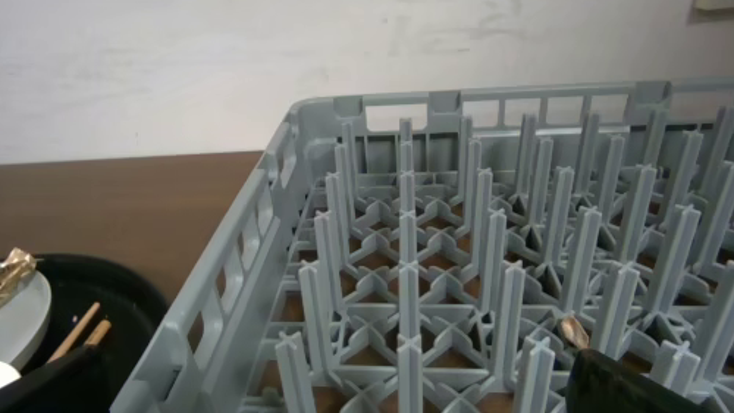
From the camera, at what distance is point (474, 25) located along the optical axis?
0.559m

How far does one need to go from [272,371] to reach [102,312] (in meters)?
0.167

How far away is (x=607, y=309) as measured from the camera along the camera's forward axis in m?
0.258

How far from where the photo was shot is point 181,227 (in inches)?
18.99

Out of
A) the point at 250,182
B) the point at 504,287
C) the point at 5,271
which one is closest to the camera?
the point at 504,287

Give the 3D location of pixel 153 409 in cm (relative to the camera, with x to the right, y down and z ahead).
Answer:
(-8.6, 8.2, 18.8)

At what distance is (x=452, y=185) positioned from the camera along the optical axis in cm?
48.3

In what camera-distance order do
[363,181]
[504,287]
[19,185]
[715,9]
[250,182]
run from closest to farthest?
1. [504,287]
2. [250,182]
3. [363,181]
4. [715,9]
5. [19,185]

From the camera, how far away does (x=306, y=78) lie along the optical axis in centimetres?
59.2

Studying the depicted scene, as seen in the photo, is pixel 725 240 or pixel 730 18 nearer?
pixel 725 240

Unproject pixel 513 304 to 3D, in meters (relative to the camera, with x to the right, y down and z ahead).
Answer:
(0.077, 0.052, 0.259)

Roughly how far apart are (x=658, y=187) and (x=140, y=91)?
597 mm

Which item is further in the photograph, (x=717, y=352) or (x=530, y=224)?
(x=530, y=224)

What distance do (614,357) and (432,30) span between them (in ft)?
1.356

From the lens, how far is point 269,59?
0.581m

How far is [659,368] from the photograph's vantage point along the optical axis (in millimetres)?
204

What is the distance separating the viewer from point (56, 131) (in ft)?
2.078

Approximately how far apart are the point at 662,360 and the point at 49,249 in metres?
0.513

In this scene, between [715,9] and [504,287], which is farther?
[715,9]

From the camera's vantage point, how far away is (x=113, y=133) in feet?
2.077

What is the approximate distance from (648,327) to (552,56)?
365 millimetres

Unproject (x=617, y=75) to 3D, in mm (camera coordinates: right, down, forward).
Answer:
(299, -157, 586)

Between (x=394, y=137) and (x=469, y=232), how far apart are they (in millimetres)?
136
